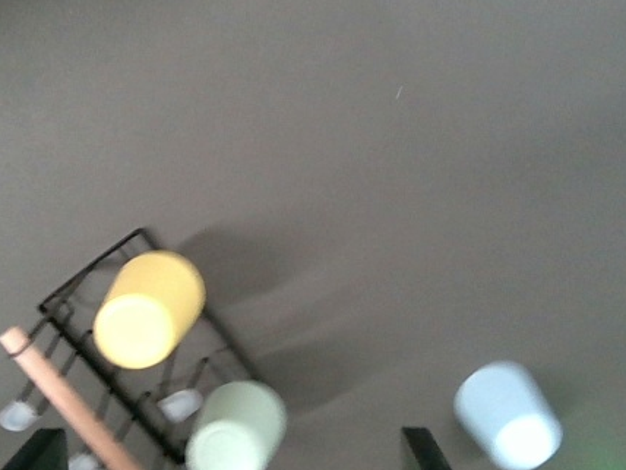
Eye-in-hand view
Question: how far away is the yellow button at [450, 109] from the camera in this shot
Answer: I'd need a view that shows the yellow button, and this one doesn't.

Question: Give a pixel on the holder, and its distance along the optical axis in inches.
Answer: [126, 385], 23 inches

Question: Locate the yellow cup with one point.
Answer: [146, 311]

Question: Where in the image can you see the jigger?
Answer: This photo doesn't show any jigger.

